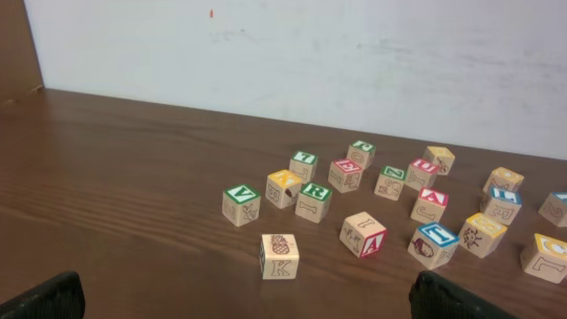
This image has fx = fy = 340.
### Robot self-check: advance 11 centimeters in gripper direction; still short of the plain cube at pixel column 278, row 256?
yes

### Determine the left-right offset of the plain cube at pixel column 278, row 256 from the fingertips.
right 3.0 centimeters

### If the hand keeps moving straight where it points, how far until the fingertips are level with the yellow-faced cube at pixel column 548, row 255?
18.1 centimeters

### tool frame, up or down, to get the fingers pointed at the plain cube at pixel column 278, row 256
down

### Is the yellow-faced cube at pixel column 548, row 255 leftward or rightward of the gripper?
right

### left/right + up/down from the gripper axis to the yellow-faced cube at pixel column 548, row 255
right 28.8 centimeters, then down 13.9 centimeters

